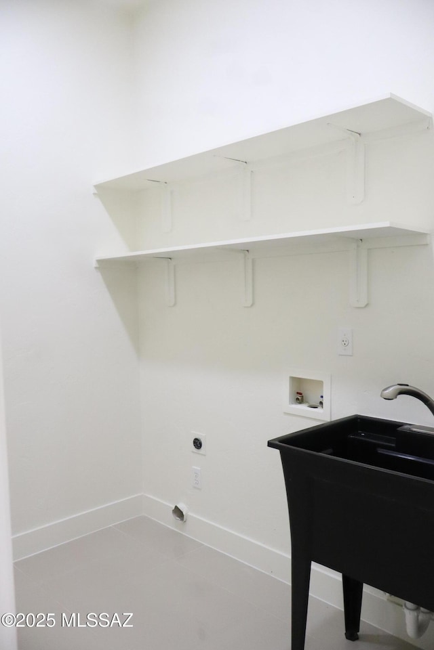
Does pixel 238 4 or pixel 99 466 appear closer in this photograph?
pixel 238 4

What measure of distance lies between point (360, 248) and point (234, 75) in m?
1.08

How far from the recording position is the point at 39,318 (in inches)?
105

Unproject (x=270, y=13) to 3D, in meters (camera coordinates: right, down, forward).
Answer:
(0.23, -1.35, 2.29)

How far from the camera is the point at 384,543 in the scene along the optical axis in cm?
148

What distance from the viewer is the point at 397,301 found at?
194cm

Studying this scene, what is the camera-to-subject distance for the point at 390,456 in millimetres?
1845

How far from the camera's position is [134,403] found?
308cm

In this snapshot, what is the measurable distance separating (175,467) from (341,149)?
6.01 feet

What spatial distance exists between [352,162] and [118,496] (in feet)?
7.10

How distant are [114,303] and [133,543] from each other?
1.28m

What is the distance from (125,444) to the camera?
304 cm

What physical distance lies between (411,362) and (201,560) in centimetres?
142

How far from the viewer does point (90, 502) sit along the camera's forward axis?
2881mm

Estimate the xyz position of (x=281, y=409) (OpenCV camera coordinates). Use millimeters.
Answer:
(288, 378, 2350)

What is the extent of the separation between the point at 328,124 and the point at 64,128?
4.88ft

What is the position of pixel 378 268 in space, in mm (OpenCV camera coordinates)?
(606, -213, 1991)

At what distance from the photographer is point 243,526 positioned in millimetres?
2535

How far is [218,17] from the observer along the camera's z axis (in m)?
2.52

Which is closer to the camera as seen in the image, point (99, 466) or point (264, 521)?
point (264, 521)
